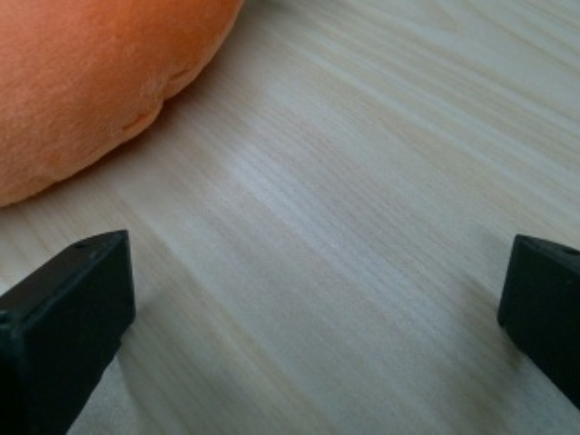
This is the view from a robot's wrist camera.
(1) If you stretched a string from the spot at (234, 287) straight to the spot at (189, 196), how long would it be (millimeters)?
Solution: Approx. 31 mm
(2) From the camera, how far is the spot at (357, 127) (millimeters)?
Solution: Approx. 127 mm
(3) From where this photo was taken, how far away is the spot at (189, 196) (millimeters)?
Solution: Approx. 113 mm
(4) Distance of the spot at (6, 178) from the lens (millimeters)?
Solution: Approx. 88 mm
